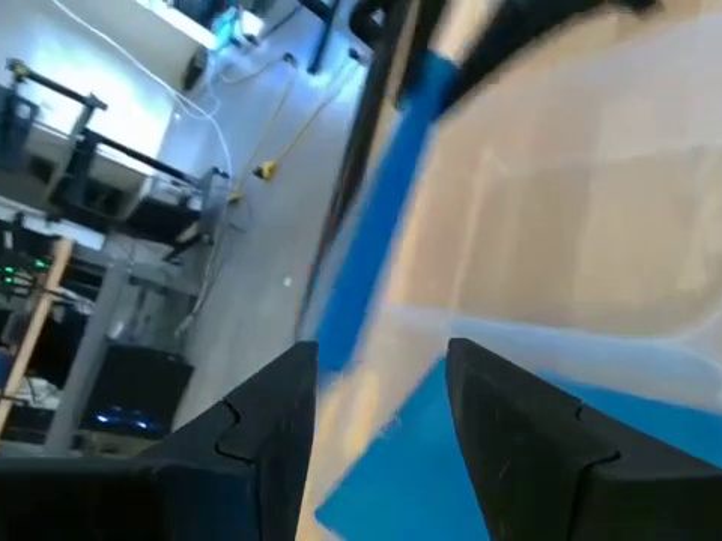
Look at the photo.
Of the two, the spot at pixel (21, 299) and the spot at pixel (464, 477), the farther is the spot at pixel (21, 299).
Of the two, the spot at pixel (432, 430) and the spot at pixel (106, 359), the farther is the spot at pixel (106, 359).
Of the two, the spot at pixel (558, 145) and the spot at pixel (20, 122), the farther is the spot at pixel (20, 122).
